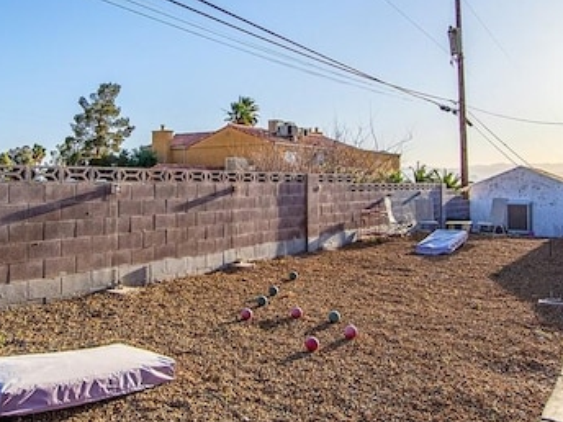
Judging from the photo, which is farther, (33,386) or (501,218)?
(501,218)

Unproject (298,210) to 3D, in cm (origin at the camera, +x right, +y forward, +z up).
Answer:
(36, 1225, 5)

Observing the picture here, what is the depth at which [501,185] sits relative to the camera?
20.2m

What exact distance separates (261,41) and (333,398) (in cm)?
812

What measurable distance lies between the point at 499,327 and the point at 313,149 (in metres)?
19.9

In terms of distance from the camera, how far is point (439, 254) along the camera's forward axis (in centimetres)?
1243

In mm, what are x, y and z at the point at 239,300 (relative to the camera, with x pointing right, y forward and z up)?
(-597, 7681, -1214)

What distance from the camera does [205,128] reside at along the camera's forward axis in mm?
37792

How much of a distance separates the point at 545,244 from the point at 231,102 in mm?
31141

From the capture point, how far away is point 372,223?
1518cm

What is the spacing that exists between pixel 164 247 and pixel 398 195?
32.0 feet

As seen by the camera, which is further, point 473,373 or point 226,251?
point 226,251

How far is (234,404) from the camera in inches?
163

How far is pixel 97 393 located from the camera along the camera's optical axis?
12.6 feet

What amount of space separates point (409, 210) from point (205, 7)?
35.5 feet

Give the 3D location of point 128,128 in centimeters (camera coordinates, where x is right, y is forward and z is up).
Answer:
(-998, 3437, 540)

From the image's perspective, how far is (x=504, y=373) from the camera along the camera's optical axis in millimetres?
4990

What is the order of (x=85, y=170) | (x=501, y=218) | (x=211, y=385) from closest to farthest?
(x=211, y=385) < (x=85, y=170) < (x=501, y=218)

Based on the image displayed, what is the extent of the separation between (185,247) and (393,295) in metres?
3.43

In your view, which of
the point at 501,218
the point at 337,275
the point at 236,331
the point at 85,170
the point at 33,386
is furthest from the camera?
the point at 501,218

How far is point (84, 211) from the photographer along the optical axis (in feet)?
24.1

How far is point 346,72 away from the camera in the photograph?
14740mm

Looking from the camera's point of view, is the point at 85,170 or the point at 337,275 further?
the point at 337,275
